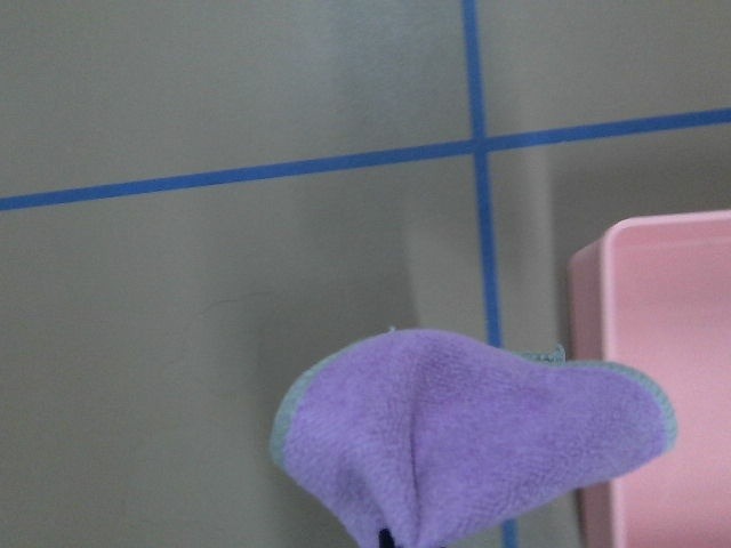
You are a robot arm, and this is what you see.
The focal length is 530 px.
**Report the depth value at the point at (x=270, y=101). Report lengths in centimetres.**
39.7

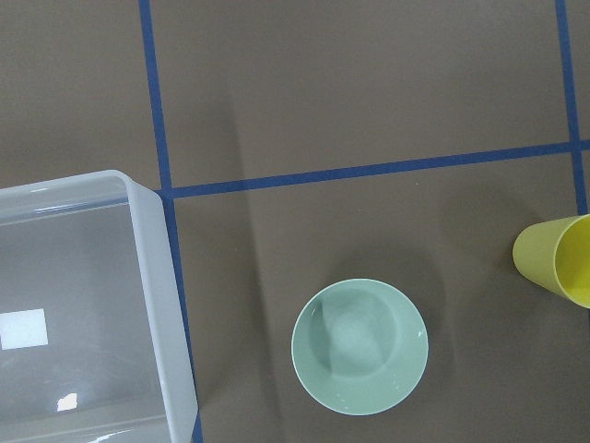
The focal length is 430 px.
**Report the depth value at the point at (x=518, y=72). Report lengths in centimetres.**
41.4

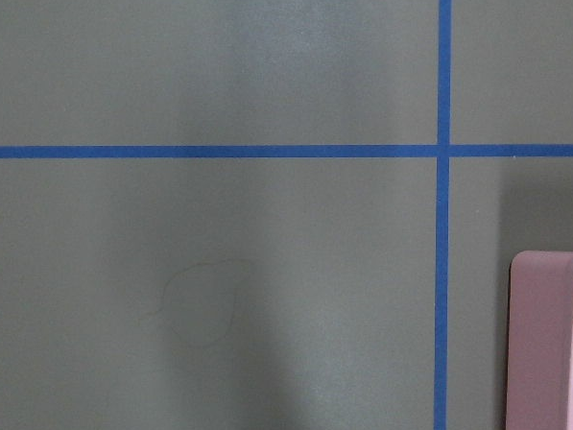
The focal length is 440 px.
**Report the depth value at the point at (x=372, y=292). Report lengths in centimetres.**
36.2

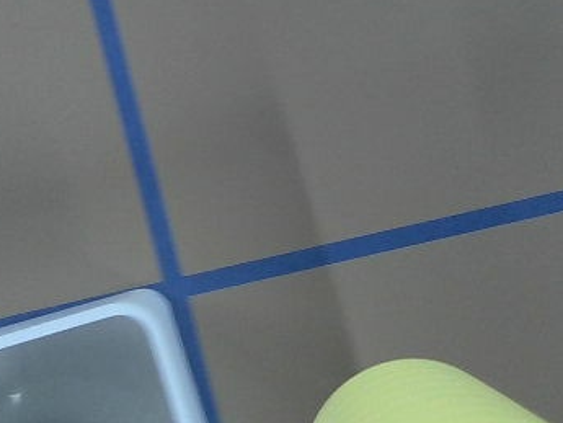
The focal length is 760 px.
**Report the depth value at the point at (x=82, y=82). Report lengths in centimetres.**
35.7

